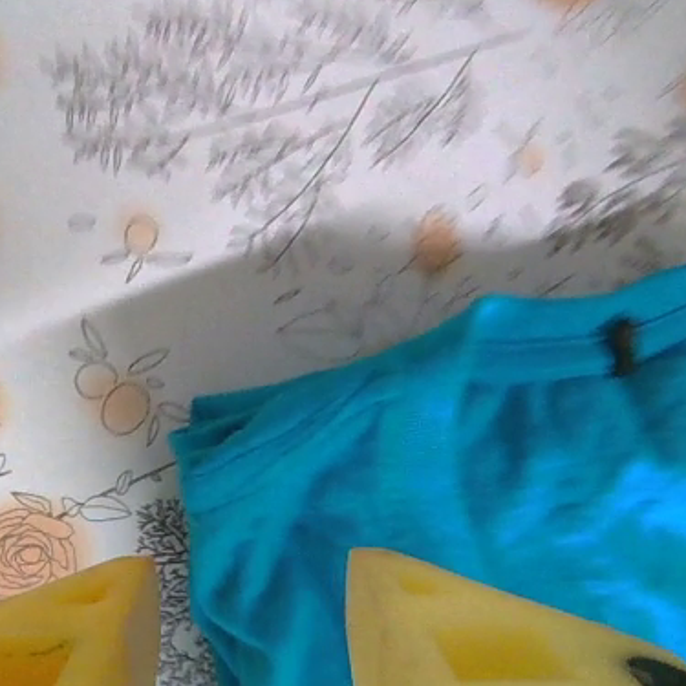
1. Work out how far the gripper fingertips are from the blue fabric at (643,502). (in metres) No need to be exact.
0.13 m
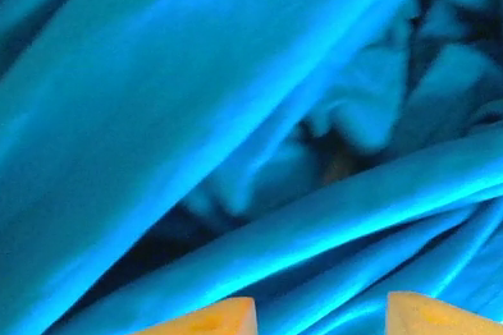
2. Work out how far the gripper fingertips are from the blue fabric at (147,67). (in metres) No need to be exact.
0.10 m
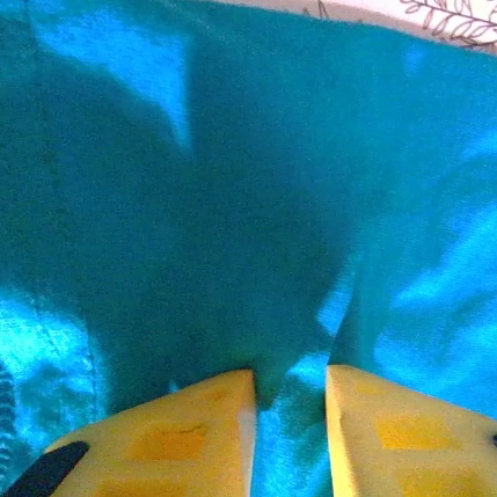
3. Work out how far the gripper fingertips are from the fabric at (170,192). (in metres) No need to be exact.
0.05 m
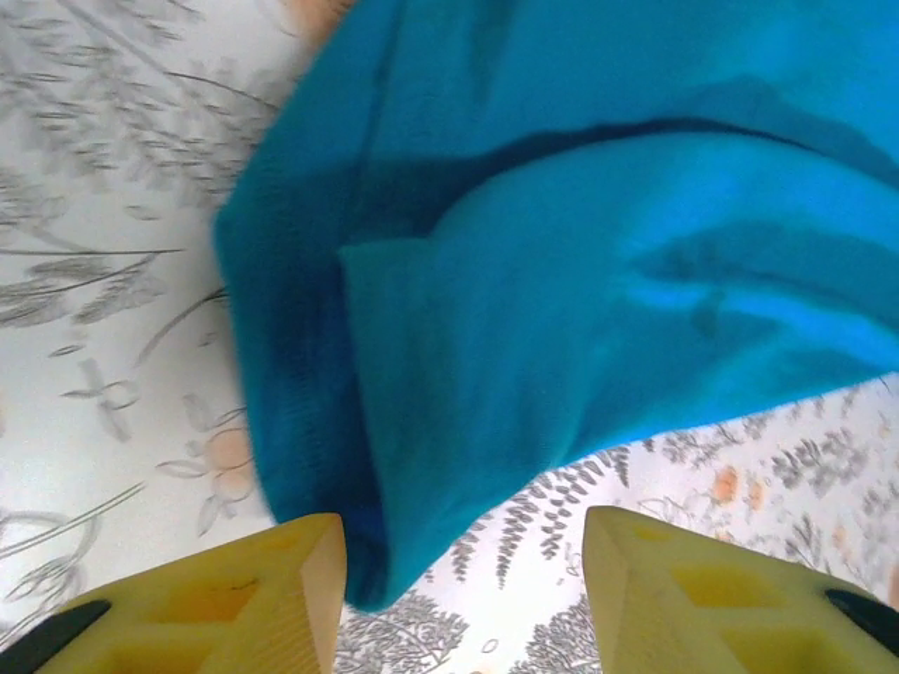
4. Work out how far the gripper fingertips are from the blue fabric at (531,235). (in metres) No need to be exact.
0.10 m
